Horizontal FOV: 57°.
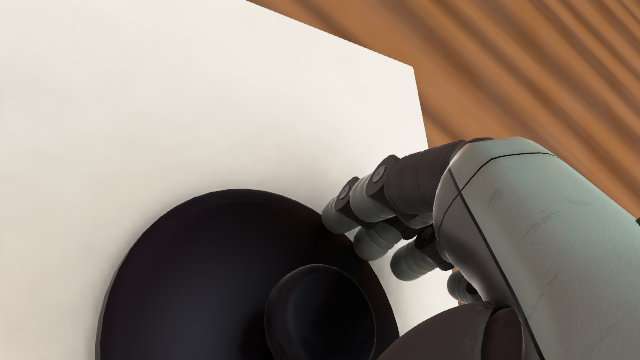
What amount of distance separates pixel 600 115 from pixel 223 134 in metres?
0.34

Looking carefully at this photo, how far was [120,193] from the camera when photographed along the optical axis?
19.3 cm

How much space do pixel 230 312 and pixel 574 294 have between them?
0.12 m

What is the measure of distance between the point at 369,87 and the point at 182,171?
4.68 inches

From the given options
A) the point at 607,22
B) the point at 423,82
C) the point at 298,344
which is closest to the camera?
the point at 298,344

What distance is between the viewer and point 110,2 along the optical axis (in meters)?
0.22

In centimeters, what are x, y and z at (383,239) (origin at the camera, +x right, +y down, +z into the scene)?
(2.4, 2.2, 21.9)

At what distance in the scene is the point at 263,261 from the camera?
201mm

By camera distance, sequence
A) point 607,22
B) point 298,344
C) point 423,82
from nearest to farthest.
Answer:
1. point 298,344
2. point 423,82
3. point 607,22

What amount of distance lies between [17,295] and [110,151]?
5.6 centimetres

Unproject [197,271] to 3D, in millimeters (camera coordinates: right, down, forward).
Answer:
(-39, 29, 186)

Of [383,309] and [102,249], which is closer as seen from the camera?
[102,249]

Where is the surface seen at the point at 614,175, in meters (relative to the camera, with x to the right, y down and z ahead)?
(0.210, -0.003, 0.418)

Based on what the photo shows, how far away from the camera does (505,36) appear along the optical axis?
0.41 metres

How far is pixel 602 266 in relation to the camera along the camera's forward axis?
8.8cm

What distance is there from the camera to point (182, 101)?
0.732 feet

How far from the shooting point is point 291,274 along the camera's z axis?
17.3 centimetres

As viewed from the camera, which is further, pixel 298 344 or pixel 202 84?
pixel 202 84

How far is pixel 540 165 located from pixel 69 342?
133 mm

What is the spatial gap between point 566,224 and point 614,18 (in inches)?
21.47

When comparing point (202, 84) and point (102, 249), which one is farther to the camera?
point (202, 84)

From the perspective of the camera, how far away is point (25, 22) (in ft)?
0.65

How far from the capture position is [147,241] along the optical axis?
18.3 centimetres
